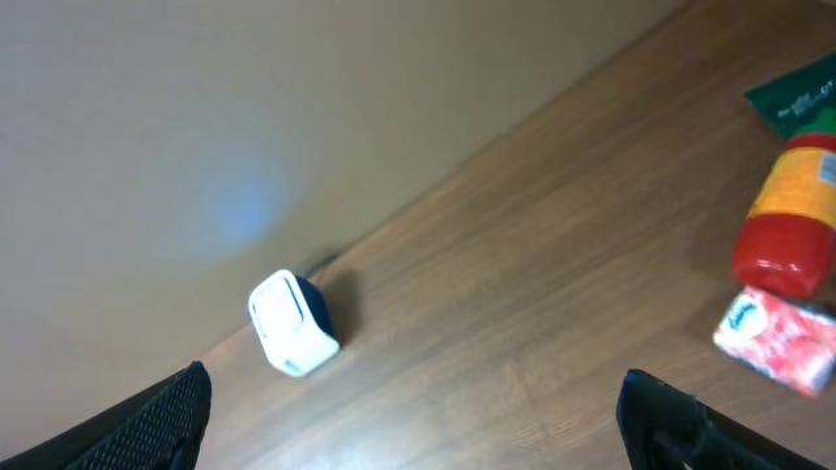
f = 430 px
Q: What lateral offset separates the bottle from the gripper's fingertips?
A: 291 millimeters to the right
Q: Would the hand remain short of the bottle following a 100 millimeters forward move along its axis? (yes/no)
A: yes
